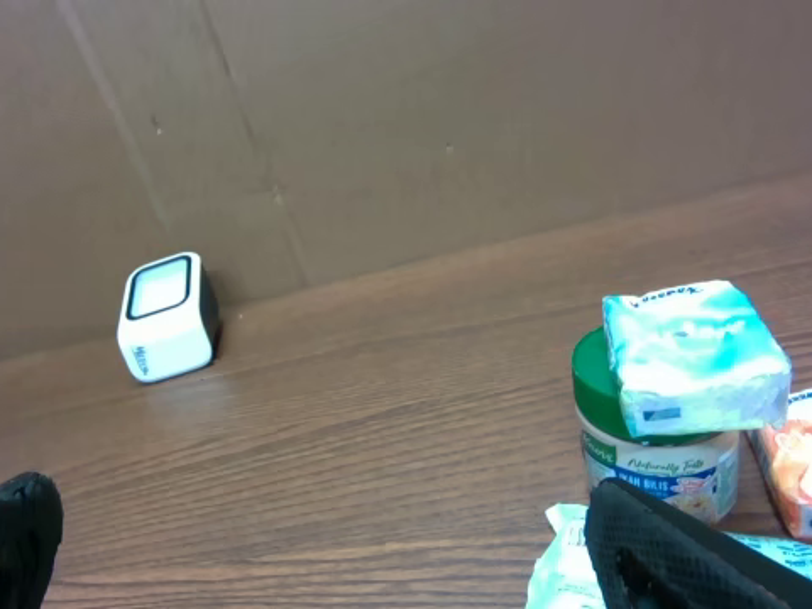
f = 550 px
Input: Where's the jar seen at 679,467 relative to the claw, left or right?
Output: Right.
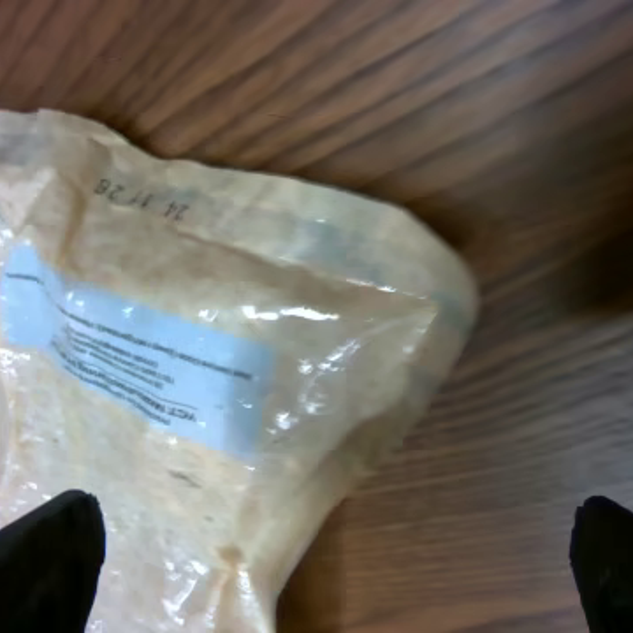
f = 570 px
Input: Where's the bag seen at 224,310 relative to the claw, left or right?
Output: Left.
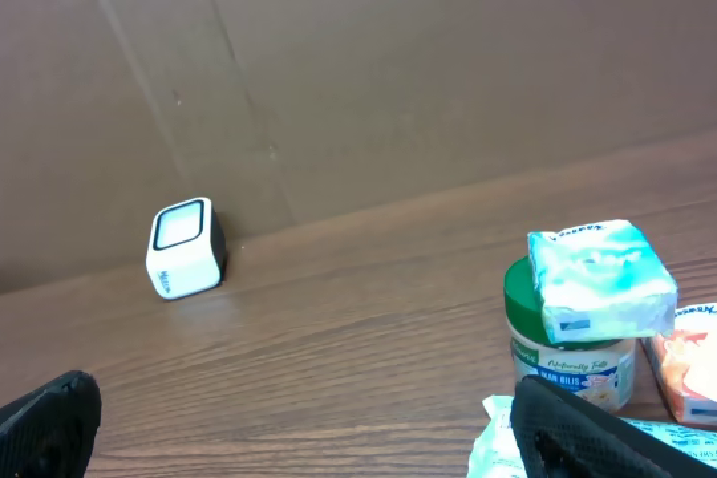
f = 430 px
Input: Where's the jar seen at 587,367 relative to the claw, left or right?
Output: Right.
